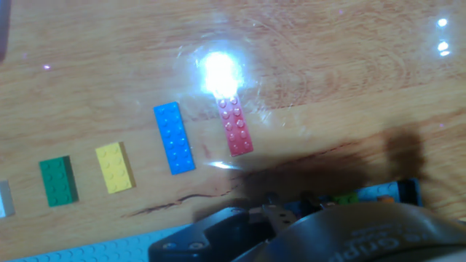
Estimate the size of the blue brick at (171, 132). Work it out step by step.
Physical span ≈ 4.8 cm
Opposite edges: (164, 104), (183, 172)
Apparent span = √((183 − 164)² + (172 − 104)²) = 71 px
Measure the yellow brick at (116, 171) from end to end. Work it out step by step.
Physical span ≈ 3.2 cm
Opposite edges: (108, 145), (122, 189)
Apparent span = √((122 − 108)² + (189 − 145)²) = 46 px
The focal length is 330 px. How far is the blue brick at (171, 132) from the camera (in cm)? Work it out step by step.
Distance = focal length × physical span / apparent span = 330 × 4.8 / 71 = 22.3 cm
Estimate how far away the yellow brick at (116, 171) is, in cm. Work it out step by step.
Distance = focal length × physical span / apparent span = 330 × 3.2 / 46 = 23.0 cm
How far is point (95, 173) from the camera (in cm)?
23.4
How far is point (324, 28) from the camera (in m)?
0.233
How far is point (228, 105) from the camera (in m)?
0.230
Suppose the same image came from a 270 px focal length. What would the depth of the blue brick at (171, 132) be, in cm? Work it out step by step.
Distance = focal length × physical span / apparent span = 270 × 4.8 / 71 = 18.3 cm
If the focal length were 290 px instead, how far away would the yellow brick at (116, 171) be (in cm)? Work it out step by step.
Distance = focal length × physical span / apparent span = 290 × 3.2 / 46 = 20.2 cm
